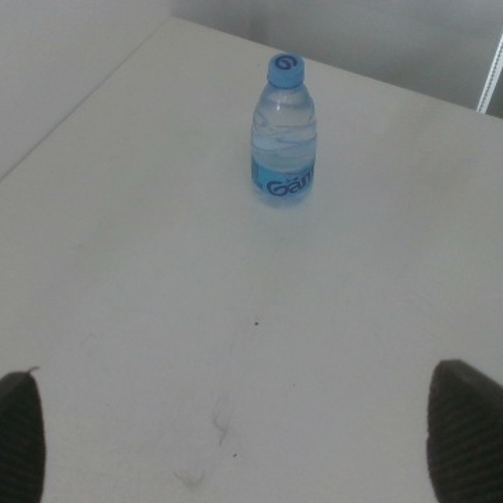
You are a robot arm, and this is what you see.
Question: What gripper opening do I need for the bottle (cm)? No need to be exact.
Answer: ~6 centimeters

